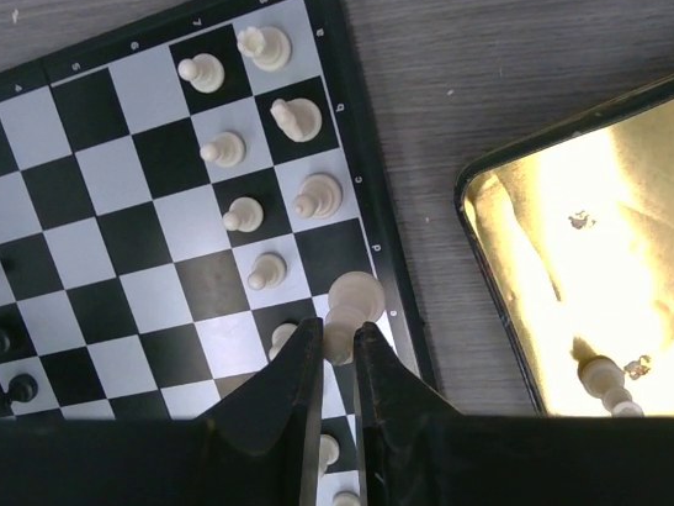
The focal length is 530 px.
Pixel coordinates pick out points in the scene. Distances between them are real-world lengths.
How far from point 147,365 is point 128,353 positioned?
1.2 cm

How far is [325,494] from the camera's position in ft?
0.909

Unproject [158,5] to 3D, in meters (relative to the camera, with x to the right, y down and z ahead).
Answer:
(-0.083, -0.115, 0.252)

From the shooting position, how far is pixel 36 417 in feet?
0.984

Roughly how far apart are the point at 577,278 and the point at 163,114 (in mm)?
204

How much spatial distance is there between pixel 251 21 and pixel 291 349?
168 mm

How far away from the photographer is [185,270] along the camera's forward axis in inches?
10.33

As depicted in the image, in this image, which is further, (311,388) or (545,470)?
(311,388)

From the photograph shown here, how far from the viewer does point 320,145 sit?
23.6 cm

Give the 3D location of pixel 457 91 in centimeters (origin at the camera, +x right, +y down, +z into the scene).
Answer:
(5.4, -7.1, 23.6)

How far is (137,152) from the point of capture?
0.831ft

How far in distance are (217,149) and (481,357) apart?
0.158m

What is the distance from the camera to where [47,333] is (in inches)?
11.24

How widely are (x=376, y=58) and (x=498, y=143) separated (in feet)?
0.218

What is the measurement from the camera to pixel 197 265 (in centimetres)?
26.1

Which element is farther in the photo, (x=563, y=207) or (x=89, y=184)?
(x=89, y=184)

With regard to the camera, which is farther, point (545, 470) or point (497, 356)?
point (497, 356)

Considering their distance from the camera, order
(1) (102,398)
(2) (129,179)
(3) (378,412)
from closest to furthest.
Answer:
(3) (378,412) < (2) (129,179) < (1) (102,398)

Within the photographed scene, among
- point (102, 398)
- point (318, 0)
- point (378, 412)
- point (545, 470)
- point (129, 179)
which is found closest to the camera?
point (545, 470)

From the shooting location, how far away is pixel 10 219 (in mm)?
274

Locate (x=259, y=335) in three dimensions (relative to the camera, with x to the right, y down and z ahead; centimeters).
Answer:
(-3.8, 4.0, 26.3)

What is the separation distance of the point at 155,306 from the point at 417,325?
0.429 ft

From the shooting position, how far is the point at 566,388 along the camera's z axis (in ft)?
0.829
